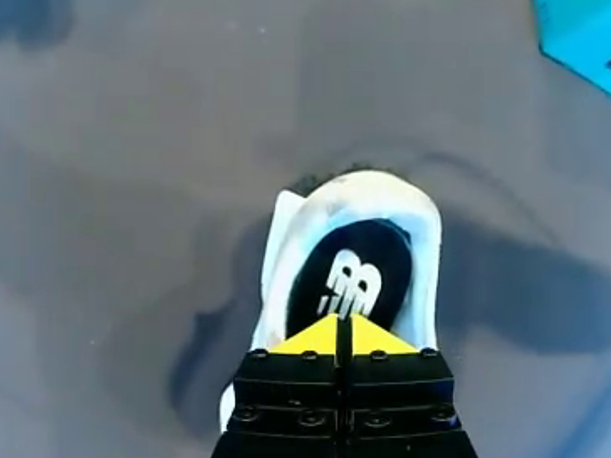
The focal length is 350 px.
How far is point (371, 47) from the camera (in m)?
0.29
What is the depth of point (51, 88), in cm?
21.1
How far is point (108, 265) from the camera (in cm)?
20.7
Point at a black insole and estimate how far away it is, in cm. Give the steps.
Position in the image: (358, 272)
Opposite edges: (296, 281), (410, 271)
Size in the image = √((410 - 296)² + (281 - 271)²) = 114 px
Actual size ≈ 5.4 cm
Distance = focal length × actual size / size in the image = 350 × 5.4 / 114 = 16.6 cm
